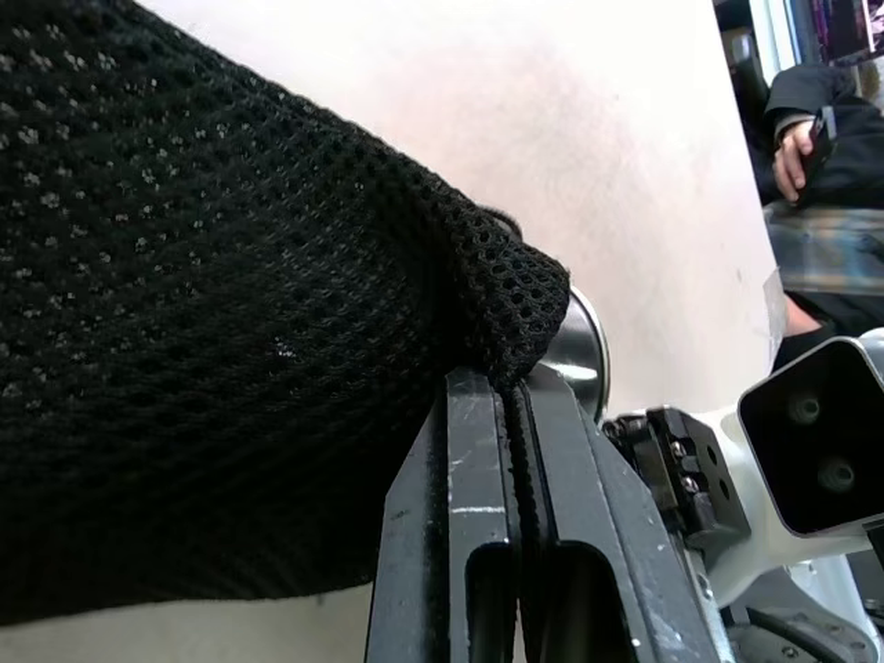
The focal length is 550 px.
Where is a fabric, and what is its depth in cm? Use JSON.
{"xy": [243, 290], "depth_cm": 8.3}
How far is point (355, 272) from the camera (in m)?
0.095
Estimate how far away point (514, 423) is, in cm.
7.4
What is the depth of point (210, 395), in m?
0.077
